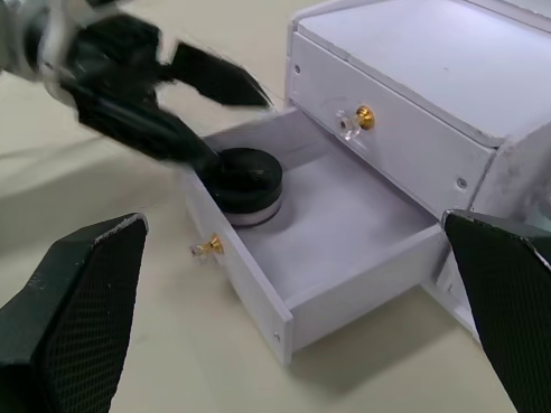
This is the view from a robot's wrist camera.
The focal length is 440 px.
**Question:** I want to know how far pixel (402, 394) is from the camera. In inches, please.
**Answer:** 9.2 inches.

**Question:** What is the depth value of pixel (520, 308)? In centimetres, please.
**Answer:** 7.7 centimetres.

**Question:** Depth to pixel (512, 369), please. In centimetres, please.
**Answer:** 8.1 centimetres.

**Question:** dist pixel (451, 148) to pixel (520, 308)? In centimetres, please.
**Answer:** 14.6 centimetres.

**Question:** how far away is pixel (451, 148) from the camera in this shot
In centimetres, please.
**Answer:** 21.0 centimetres.

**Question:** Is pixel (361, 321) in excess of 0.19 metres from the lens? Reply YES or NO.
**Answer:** YES.

